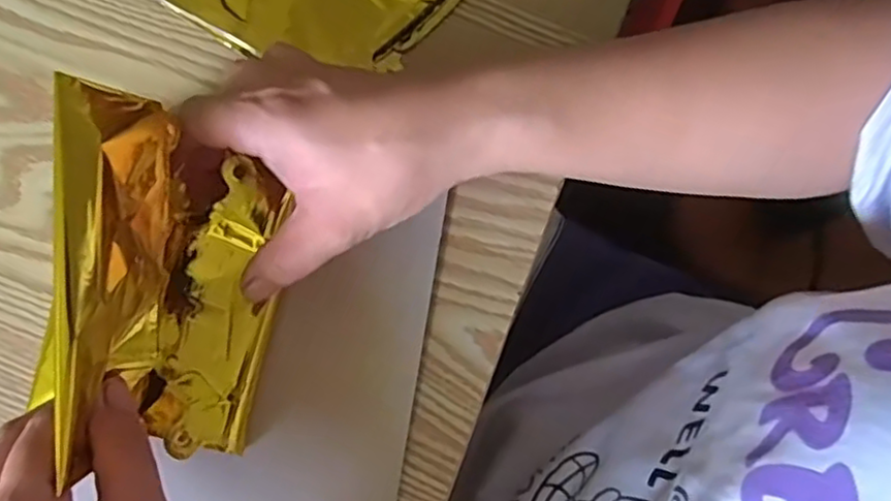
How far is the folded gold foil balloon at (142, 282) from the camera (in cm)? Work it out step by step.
Endpoints: (95, 84), (60, 492)
Physical size ≈ 16.5 cm
Apparent size = √((95 - 60)² + (492 - 84)²) = 409 px
Focal length ≈ 700 px
Distance from the camera = focal length · physical size / apparent size = 700 · 16.5 / 409 = 28.2 cm
